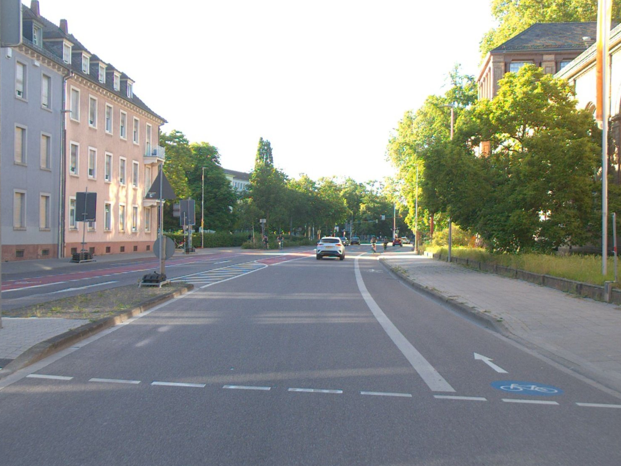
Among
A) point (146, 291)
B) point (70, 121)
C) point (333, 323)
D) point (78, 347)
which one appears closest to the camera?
point (78, 347)

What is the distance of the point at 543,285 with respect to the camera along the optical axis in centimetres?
2052

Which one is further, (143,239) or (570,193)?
(143,239)

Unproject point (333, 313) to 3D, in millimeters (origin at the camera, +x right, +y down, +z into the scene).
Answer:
(463, 1564, 13789)

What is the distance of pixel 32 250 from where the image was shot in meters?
38.3

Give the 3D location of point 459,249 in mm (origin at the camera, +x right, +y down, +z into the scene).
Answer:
(9142, 928, 42060)

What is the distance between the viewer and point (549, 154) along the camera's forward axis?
85.5 ft

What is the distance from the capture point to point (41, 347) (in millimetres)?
7923

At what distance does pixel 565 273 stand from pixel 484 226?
9.92m

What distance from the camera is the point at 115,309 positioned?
11961 millimetres

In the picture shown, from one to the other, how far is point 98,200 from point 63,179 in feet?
19.1

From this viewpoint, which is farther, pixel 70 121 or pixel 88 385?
pixel 70 121

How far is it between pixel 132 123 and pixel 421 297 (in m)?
40.2

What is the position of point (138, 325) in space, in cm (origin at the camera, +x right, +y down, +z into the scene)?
(-276, 141, 1084)

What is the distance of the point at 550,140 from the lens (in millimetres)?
26293

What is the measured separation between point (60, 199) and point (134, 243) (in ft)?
44.6

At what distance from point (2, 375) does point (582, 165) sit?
22312 mm

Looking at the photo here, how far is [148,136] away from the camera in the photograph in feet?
191

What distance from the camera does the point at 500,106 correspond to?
29.3 meters

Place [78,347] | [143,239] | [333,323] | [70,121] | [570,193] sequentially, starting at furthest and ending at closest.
[143,239] → [70,121] → [570,193] → [333,323] → [78,347]

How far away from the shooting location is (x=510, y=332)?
1194 centimetres

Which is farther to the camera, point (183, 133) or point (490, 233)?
point (183, 133)

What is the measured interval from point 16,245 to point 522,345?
1271 inches
